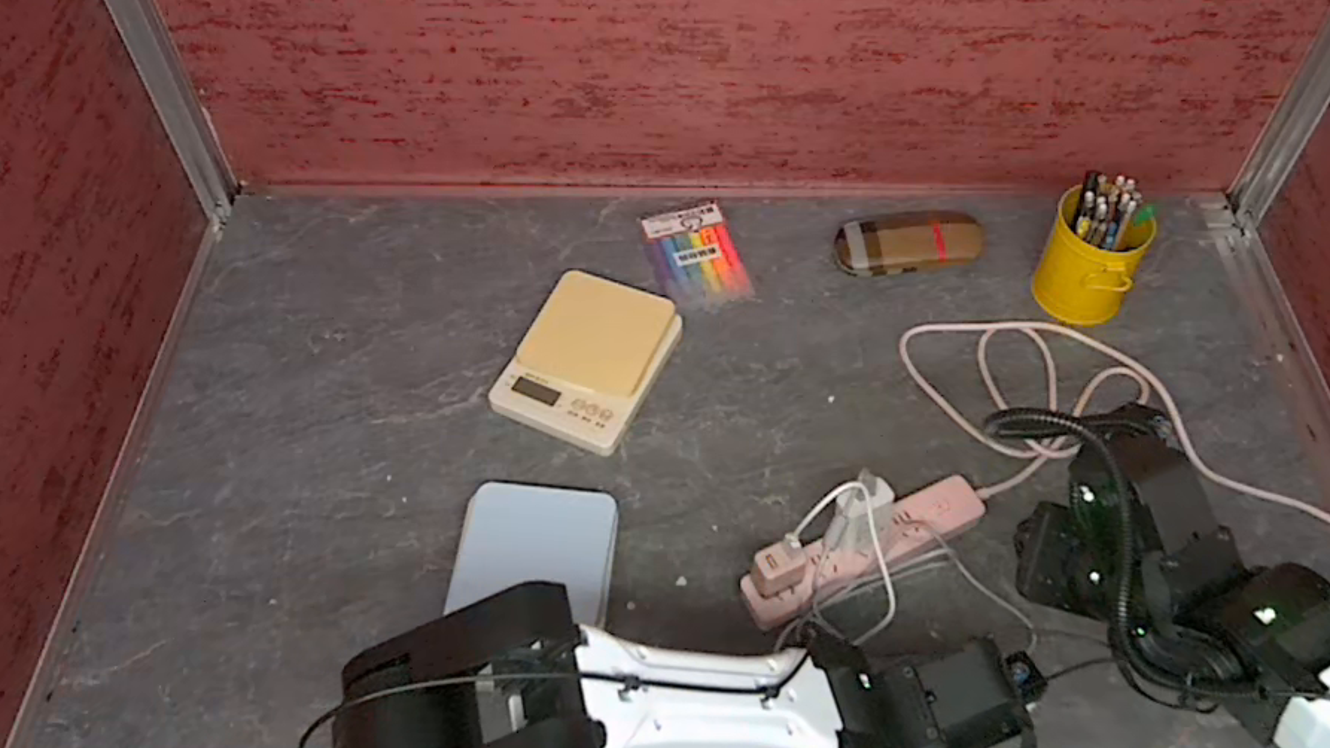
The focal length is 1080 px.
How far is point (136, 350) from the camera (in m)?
1.107
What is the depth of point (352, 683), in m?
0.510
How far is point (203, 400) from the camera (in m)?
1.059
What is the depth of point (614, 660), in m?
0.508
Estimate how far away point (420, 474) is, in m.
1.007
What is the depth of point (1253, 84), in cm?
115.5
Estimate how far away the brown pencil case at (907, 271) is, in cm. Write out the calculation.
Edge pixels: (852, 274), (962, 268)
True size ≈ 11.9 cm
Size in pixels = √((962 − 852)² + (274 − 268)²) = 110 px
Distance from the camera = focal length × true size ÷ size in pixels = 1080 × 11.9 ÷ 110 = 116.8 cm
